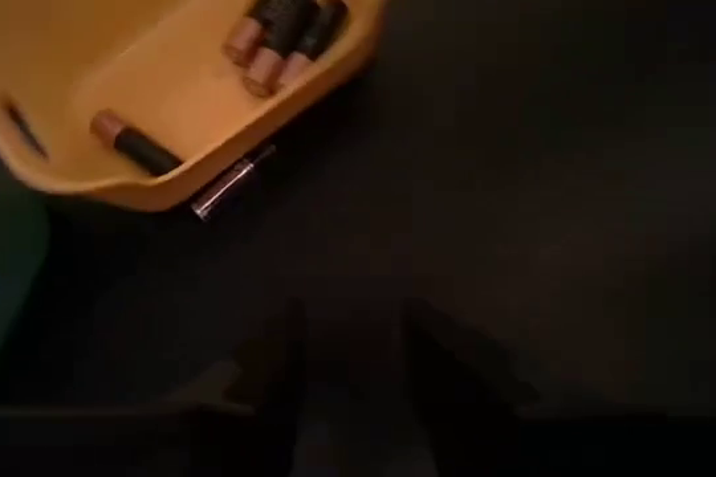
Should the hand be moved left or right to match up with the copper-topped battery at (x=296, y=25)?
A) left
B) right
A

Give the along-axis distance from the fingertip plane to the copper-topped battery at (x=296, y=25).
A) 36.5 inches
B) 8.9 inches
C) 18.0 inches
D) 4.4 inches
D

How far is the copper-topped battery at (x=296, y=25) displaced vertically from the end effector's aim, in the end effector frame?
A) 3.2 inches up
B) 3.2 inches down
A

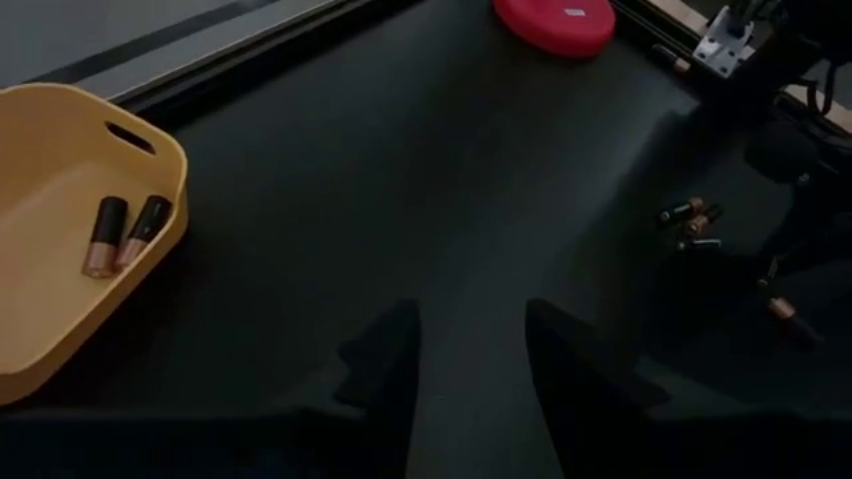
Should the hand be moved left or right to match up with the copper-topped battery at (x=99, y=264)?
A) right
B) left
B

Give the along-axis distance from the fingertip plane to the copper-topped battery at (x=99, y=264).
A) 3.0 inches
B) 4.8 inches
C) 12.1 inches
D) 7.6 inches
B

